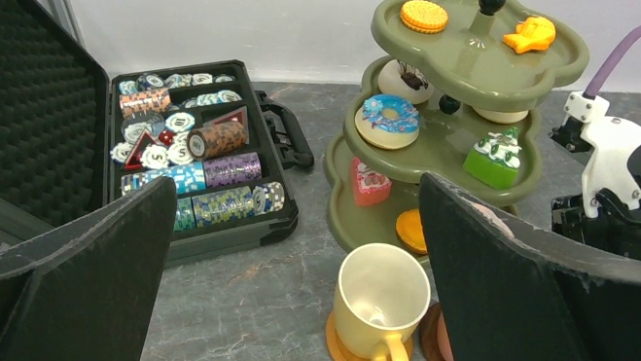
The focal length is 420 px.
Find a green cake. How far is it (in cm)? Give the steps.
Pixel: (494, 157)
Opposite edges: (476, 144), (519, 165)
Apparent span = √((519 − 476)² + (165 − 144)²) = 48 px
Actual span ≈ 4.4 cm
Depth = focal length × actual span / apparent span = 420 × 4.4 / 48 = 38.5 cm
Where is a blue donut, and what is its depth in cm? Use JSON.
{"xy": [389, 115], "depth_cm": 45.2}
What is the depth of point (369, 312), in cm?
43.3
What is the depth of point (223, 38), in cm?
73.2
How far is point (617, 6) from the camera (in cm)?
69.6
